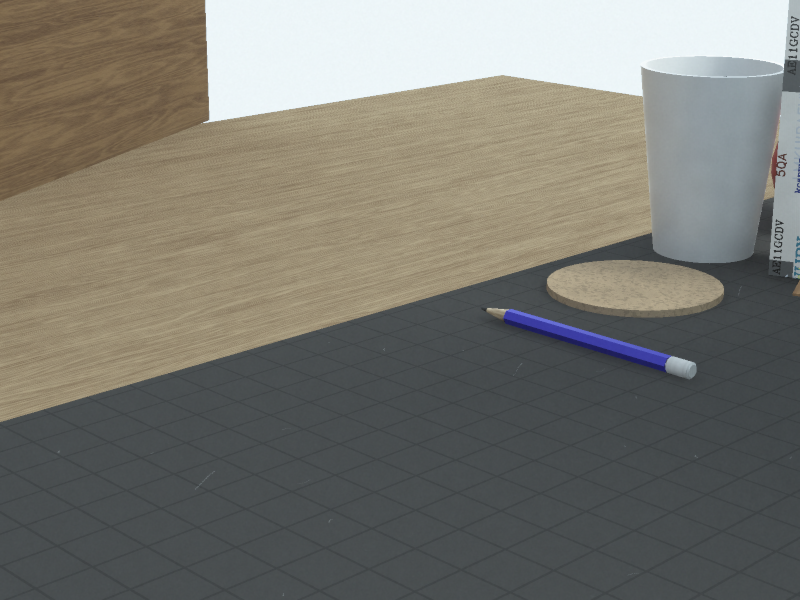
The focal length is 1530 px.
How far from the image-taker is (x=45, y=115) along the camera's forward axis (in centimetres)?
503.9

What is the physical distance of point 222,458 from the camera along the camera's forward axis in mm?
632

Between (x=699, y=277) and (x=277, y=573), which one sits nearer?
(x=277, y=573)

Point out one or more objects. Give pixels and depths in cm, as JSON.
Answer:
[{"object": "coaster", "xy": [635, 288], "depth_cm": 85.0}, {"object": "pencil", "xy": [596, 342], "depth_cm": 75.6}]

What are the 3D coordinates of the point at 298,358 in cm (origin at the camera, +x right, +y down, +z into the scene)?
(-5.0, 2.9, 75.0)

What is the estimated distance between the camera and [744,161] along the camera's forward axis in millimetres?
890

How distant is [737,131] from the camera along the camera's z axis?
2.890ft

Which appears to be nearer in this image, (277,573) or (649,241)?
(277,573)

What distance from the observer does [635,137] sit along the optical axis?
5839mm

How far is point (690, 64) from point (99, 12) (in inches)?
180.71

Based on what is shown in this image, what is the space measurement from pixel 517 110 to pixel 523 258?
2279 mm

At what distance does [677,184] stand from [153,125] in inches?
196.37

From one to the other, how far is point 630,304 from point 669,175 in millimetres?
118

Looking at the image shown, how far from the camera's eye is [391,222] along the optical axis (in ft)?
15.07

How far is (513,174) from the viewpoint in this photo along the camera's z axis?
205.57 inches

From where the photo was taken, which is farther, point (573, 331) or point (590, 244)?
point (590, 244)

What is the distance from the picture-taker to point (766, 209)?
1.04 meters

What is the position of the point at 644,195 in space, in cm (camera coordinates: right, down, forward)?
(78.5, -33.6, 492.9)
